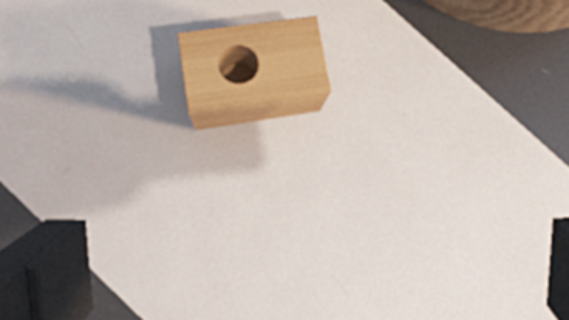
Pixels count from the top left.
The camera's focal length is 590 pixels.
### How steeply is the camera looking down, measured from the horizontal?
81°

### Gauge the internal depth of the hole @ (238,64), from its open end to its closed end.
28 millimeters

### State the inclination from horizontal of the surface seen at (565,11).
88°

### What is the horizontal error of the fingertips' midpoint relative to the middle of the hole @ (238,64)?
85 millimeters

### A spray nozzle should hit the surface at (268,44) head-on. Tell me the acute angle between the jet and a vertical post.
0°

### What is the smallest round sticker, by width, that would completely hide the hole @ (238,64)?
18 millimeters

